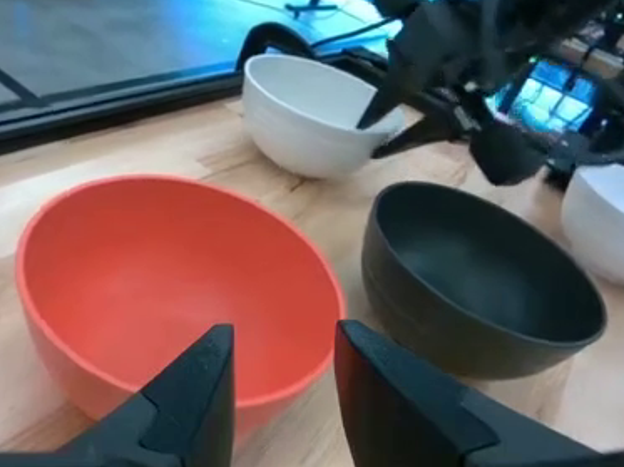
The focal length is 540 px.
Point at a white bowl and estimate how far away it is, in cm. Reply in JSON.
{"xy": [306, 97], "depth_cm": 55.7}
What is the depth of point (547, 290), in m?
0.350
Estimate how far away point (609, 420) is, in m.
0.356
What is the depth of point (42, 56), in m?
2.619
